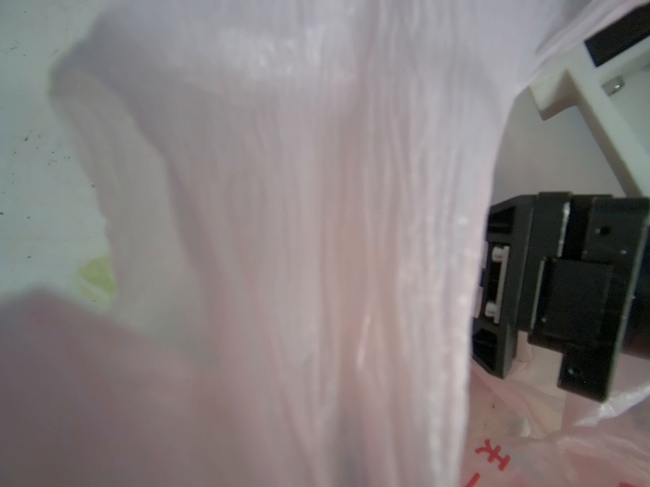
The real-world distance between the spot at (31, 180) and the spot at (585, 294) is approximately 10 inches.
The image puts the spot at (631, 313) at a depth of 3 inches.
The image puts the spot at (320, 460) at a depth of 5 inches.
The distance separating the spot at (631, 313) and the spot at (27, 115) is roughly 11 inches.
